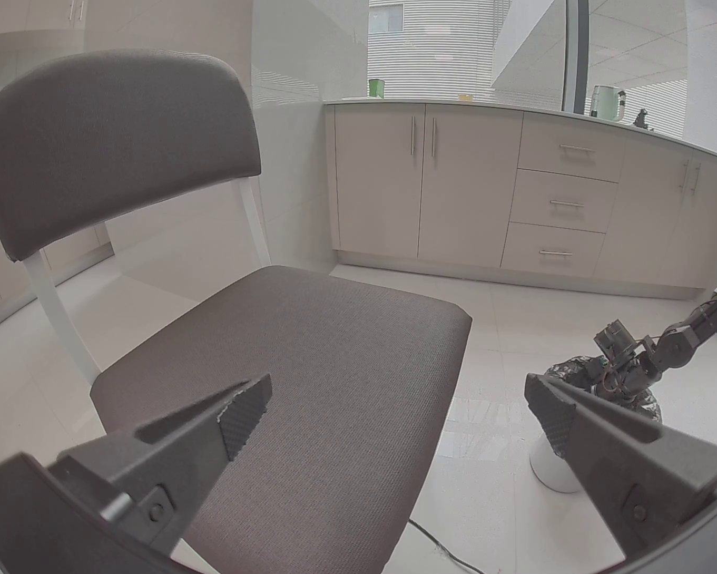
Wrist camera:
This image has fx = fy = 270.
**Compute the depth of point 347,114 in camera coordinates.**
The camera is 96.4 centimetres from point 347,114.

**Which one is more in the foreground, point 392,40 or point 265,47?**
Point 265,47 is in front.

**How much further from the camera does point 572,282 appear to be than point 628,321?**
I'd say 20.8 centimetres.

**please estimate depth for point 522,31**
87.0 centimetres or so.

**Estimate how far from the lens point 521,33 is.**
Maybe 87.8 centimetres.

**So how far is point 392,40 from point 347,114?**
The distance is about 80.1 centimetres.

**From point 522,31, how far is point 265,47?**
Around 132.8 centimetres.

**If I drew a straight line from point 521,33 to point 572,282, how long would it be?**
approx 133.6 centimetres

